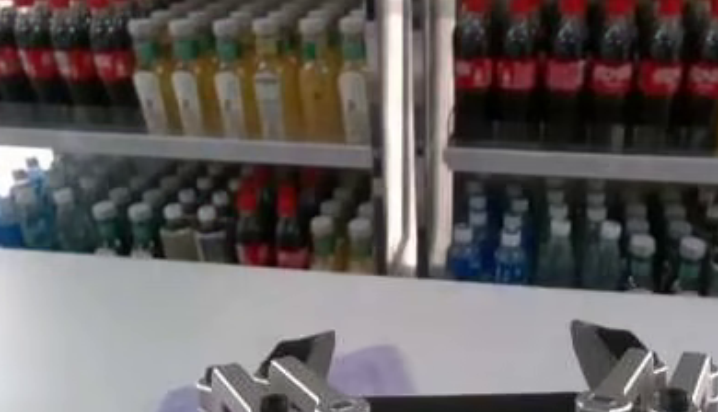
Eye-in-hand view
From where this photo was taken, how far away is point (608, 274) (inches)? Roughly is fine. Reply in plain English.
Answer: The depth of point (608, 274) is 38 inches.
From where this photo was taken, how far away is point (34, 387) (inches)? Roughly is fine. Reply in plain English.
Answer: The depth of point (34, 387) is 16 inches.
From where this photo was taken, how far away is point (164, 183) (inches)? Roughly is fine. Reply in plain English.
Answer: The depth of point (164, 183) is 52 inches.
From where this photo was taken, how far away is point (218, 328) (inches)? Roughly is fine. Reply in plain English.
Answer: The depth of point (218, 328) is 18 inches.
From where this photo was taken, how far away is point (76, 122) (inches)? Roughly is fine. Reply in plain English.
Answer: The depth of point (76, 122) is 46 inches.
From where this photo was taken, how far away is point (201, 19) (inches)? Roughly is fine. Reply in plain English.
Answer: The depth of point (201, 19) is 42 inches.
